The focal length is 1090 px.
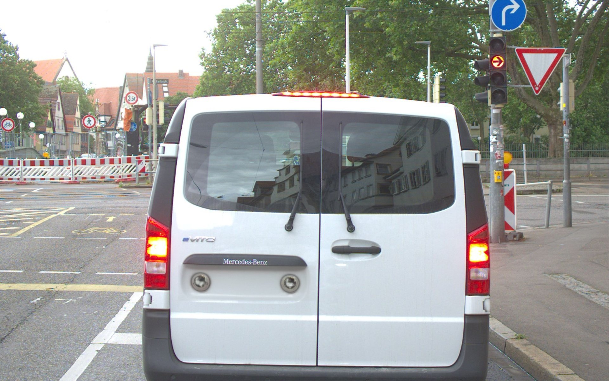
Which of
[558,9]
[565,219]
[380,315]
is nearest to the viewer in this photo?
[380,315]

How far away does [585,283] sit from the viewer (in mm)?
12860

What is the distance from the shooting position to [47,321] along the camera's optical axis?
9.91 meters

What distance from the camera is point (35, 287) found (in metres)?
12.1

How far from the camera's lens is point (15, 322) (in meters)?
9.84

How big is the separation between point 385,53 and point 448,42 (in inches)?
114

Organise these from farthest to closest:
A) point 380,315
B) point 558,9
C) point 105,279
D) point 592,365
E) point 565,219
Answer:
point 558,9
point 565,219
point 105,279
point 592,365
point 380,315

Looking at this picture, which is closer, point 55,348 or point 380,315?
point 380,315

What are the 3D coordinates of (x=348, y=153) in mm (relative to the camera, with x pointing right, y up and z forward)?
(230, 162, 5424)

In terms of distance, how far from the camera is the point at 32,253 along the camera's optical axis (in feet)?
50.7

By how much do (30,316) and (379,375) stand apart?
554 cm

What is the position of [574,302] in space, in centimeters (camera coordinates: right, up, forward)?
(275, -116, 1100)

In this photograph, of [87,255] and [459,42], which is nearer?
[87,255]

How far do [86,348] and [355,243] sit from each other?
3937 millimetres

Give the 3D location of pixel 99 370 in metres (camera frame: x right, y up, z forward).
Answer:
(-1.46, -1.32, 7.83)

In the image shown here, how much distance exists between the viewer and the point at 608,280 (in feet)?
42.1

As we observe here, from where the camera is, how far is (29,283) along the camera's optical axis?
41.0 ft

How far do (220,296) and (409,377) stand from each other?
1.03 meters

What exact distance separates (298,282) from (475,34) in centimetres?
4377

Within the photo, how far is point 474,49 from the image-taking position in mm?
48646

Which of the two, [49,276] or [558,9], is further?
[558,9]

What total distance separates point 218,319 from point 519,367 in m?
3.57

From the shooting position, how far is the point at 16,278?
12.8 meters
